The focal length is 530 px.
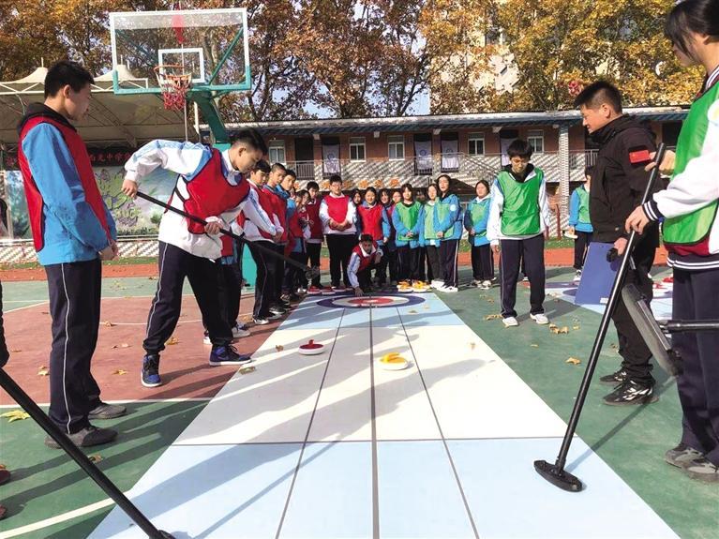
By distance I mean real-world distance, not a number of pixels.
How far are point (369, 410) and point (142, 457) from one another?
1301mm

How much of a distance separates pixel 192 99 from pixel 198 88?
1.30 m

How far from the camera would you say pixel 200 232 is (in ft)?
13.4

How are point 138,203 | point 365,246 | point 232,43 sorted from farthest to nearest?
point 232,43 → point 365,246 → point 138,203

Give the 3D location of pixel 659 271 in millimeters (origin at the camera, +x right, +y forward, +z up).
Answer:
(5496, 9708, -35)

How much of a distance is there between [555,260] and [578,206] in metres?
4.09

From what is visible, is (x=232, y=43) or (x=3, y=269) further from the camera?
(x=3, y=269)

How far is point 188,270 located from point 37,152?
4.99ft

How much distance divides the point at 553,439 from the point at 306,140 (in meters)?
25.2

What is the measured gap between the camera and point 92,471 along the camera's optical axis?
1.80 m

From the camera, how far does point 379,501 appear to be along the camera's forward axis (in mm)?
2219

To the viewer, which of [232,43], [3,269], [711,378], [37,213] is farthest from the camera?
[3,269]

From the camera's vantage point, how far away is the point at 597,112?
3.52 meters

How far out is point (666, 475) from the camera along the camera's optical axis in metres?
2.39

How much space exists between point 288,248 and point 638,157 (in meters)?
5.64

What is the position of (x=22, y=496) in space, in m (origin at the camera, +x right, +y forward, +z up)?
(-1.54, 2.41, -1.04)

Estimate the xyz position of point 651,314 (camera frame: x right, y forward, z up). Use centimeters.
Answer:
(114, 207, -18)

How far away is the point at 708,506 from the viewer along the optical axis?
7.00 ft

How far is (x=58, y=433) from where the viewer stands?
1.77 metres

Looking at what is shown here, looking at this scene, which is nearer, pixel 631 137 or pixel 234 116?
pixel 631 137

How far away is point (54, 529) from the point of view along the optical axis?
6.97 ft

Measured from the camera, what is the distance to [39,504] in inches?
91.6

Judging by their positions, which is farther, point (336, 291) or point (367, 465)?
point (336, 291)
